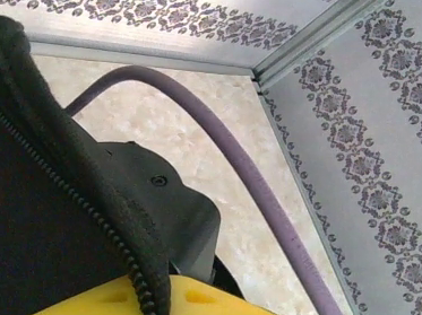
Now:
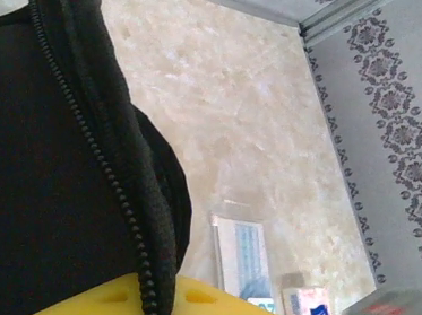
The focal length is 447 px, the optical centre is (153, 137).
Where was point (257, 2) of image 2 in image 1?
[207, 58]
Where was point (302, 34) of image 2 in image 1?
[256, 79]
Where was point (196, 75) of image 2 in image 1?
[151, 142]
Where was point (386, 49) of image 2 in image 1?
[334, 86]
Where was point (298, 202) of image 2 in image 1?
[266, 248]
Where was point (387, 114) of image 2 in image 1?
[344, 147]
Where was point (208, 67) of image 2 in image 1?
[163, 132]
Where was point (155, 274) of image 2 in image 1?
on the gripper
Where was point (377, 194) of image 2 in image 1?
[347, 225]
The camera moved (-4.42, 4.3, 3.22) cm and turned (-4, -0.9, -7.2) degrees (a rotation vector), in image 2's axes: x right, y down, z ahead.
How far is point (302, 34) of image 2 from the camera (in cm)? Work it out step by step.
Same point in image 1: (256, 79)
Lens distortion: small
Corrected for the turn = (256, 79) rotated by (4, 0.9, 7.2) degrees = (273, 61)
Shift in x = 273 - 302 = -29 px
Pixels from centre = 273 - 153 = 120 px
Depth = (focal length * move right - pixels from centre * move ahead) / shift = (447 * (-4.42) - 120 * 3.22) / (-29) = (-1975.74 - 386.4) / (-29) = -2362.14 / (-29) = 81.5 cm
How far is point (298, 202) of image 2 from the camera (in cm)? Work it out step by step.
Same point in image 1: (266, 248)
Lens distortion: small
Corrected for the turn = (266, 248) rotated by (4, 0.9, 7.2) degrees = (259, 229)
Shift in x = 259 - 298 = -39 px
Pixels from centre = 259 - 153 = 106 px
Depth = (focal length * move right - pixels from centre * move ahead) / shift = (447 * (-4.42) - 106 * 3.22) / (-39) = (-1975.74 - 341.32) / (-39) = -2317.06 / (-39) = 59.4 cm
